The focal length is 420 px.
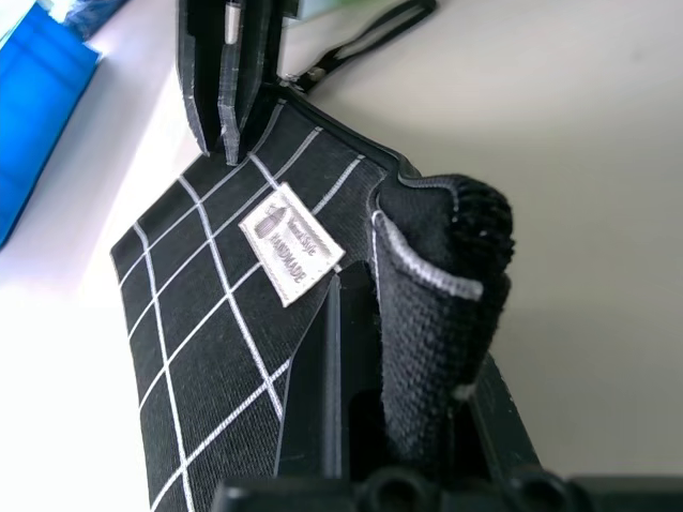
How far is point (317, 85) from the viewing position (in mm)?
204

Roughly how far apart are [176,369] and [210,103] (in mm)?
111

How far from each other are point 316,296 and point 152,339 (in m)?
0.068

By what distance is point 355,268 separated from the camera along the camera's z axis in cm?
9.1

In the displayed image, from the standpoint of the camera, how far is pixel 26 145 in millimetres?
380

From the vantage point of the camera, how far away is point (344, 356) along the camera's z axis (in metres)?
0.062

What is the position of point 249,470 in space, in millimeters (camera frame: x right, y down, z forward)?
(-22, 51, 100)

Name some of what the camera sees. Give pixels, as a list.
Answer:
- fabric (434, 299)

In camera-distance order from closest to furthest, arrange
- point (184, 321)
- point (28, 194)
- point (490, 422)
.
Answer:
point (490, 422) → point (184, 321) → point (28, 194)

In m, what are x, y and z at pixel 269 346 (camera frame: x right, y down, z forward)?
(-0.020, 0.025, 0.118)

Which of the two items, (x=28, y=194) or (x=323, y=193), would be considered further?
(x=28, y=194)

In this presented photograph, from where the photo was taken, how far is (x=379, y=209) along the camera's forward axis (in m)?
0.062

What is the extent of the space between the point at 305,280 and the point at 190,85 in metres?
0.103

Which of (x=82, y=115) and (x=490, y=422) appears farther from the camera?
(x=82, y=115)

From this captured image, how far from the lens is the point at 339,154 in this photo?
14.3cm

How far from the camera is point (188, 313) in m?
0.143

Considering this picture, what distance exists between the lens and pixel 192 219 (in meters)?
0.171

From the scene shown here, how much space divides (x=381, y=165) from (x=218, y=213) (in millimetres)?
71
